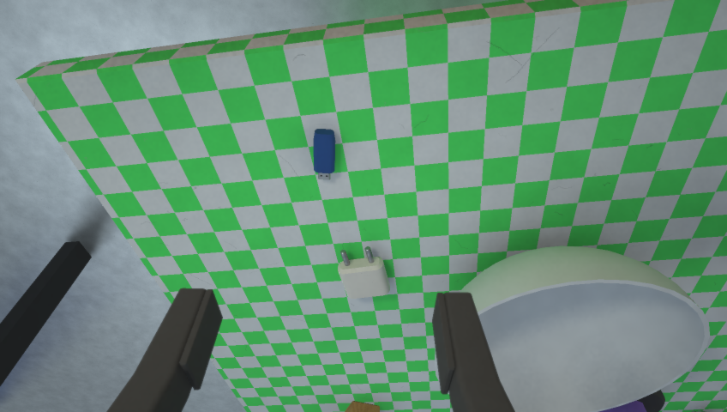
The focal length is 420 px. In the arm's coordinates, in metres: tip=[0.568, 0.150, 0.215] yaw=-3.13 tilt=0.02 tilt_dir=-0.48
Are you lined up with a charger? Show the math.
Charger: pixel (363, 275)
Where the gripper would land: (355, 55)
Offset right in the image ~ 0.006 m
Offset up in the image ~ -0.165 m
Image right, in the arm's axes = (cos(yaw), sin(yaw)) = (cos(-3.13), sin(-3.13)) = (-1.000, -0.012)
Image up, in the arm's axes = (-sin(yaw), cos(yaw)) = (0.012, -1.000)
Move = offset right * image right + offset up * image up = 0.006 * (-1.000, -0.012) + (-0.165) * (0.012, -1.000) = (-0.008, 0.165) m
Target = tip + move = (0.568, 0.150) + (-0.008, 0.165) = (0.560, 0.315) m
Length of the move = sqrt((-0.008)**2 + 0.165**2) = 0.165 m
Lined up (within 0.02 m)? 0.165 >= 0.02, so no
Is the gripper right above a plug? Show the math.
Plug: pixel (324, 153)
Where the gripper would land: (355, 55)
Offset right in the image ~ -0.020 m
Offset up in the image ~ -0.059 m
Image right, in the arm's axes = (cos(yaw), sin(yaw)) = (cos(-3.13), sin(-3.13)) = (-1.000, -0.012)
Image up, in the arm's axes = (-sin(yaw), cos(yaw)) = (0.012, -1.000)
Move = offset right * image right + offset up * image up = -0.020 * (-1.000, -0.012) + (-0.059) * (0.012, -1.000) = (0.019, 0.059) m
Target = tip + move = (0.568, 0.150) + (0.019, 0.059) = (0.587, 0.209) m
Length of the move = sqrt(0.019**2 + 0.059**2) = 0.062 m
Lined up (within 0.02 m)? 0.062 >= 0.02, so no
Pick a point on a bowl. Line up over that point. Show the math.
Bowl: pixel (585, 329)
Where the gripper would land: (355, 55)
Offset right in the image ~ 0.195 m
Offset up in the image ~ -0.228 m
Image right, in the arm's axes = (cos(yaw), sin(yaw)) = (cos(-3.13), sin(-3.13)) = (-1.000, -0.012)
Image up, in the arm's axes = (-sin(yaw), cos(yaw)) = (0.012, -1.000)
Move = offset right * image right + offset up * image up = 0.195 * (-1.000, -0.012) + (-0.228) * (0.012, -1.000) = (-0.198, 0.226) m
Target = tip + move = (0.568, 0.150) + (-0.198, 0.226) = (0.370, 0.376) m
Length of the move = sqrt((-0.198)**2 + 0.226**2) = 0.300 m
Lined up to begin with (within 0.02 m)? 0.300 >= 0.02, so no
